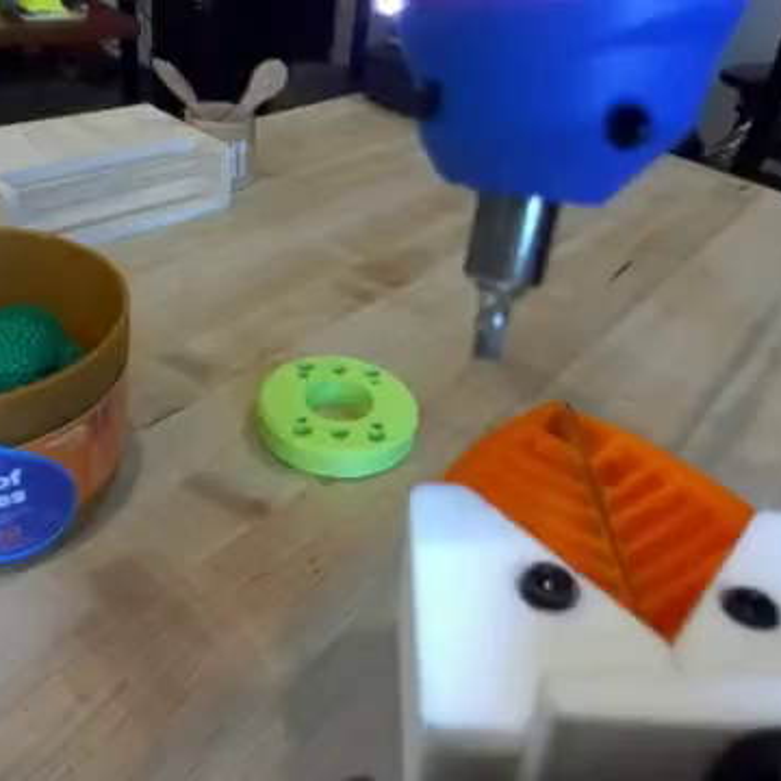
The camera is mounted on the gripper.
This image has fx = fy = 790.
the green disc breadth = 8.7 cm
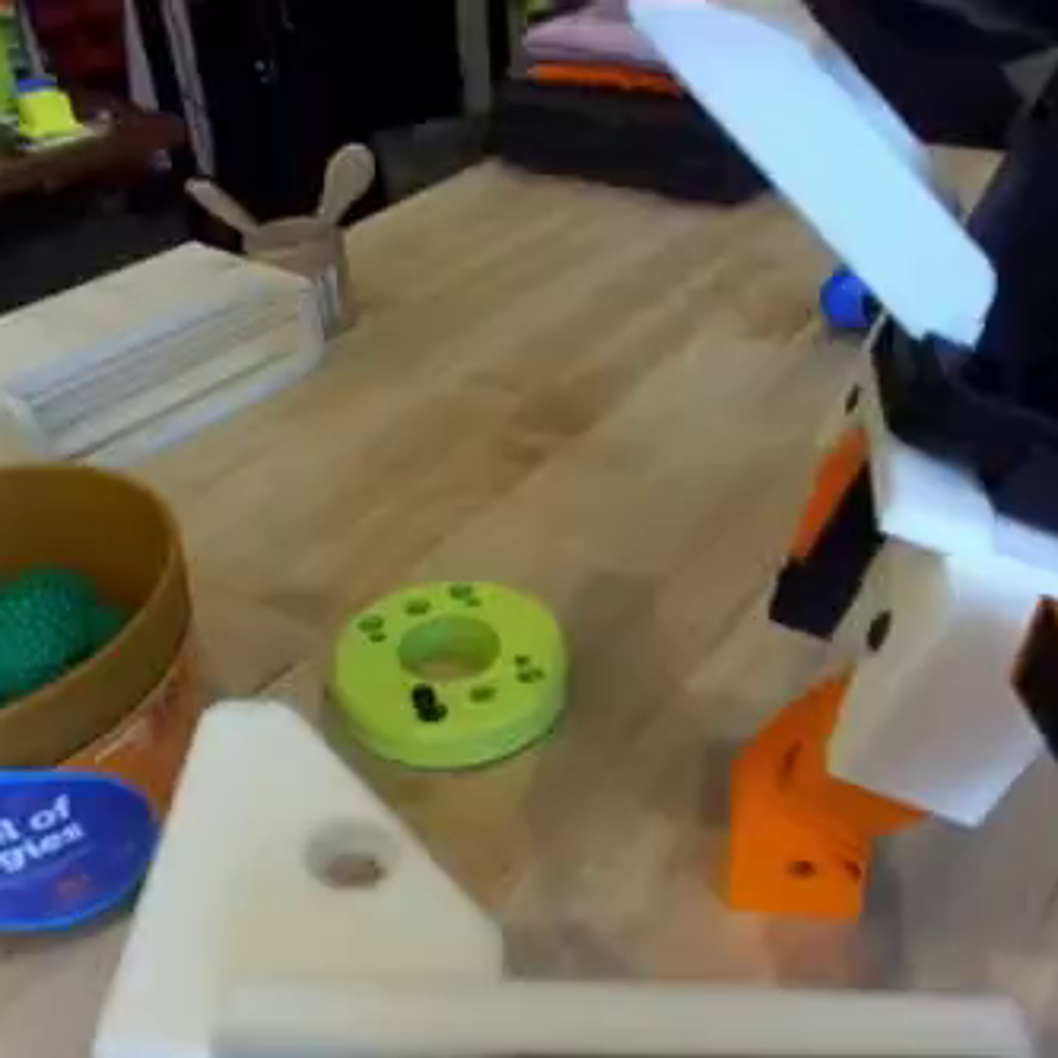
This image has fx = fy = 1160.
the round green disc at (449, 652) breadth = 8.4 cm
